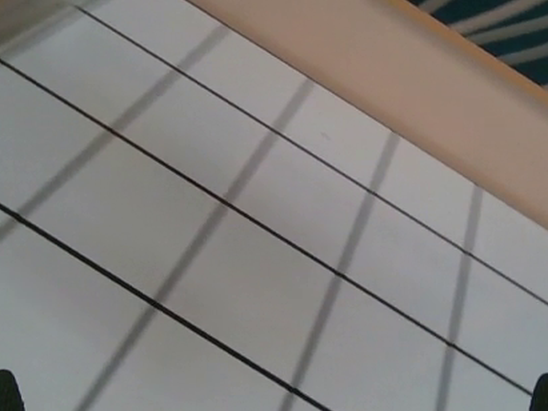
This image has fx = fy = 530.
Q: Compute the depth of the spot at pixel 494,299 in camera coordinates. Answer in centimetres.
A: Roughly 44.4 centimetres.
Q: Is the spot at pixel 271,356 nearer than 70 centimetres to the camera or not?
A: Yes.
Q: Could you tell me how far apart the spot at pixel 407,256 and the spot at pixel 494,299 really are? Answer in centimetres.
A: Roughly 8.5 centimetres.
